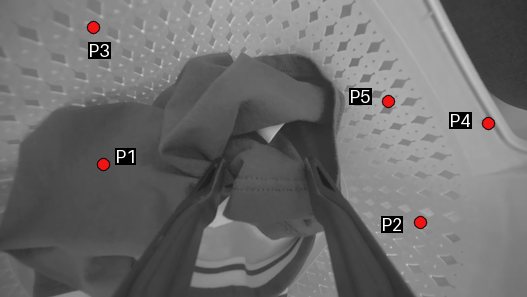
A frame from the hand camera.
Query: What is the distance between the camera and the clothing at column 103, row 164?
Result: 11 centimeters
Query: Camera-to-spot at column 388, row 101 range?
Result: 13 centimeters
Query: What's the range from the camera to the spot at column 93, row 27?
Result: 8 centimeters
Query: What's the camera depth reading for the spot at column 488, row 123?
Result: 9 centimeters
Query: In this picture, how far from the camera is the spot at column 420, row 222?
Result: 13 centimeters
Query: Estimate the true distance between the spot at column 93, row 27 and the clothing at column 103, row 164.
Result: 7 centimeters
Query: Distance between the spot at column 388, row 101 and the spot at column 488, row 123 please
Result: 5 centimeters
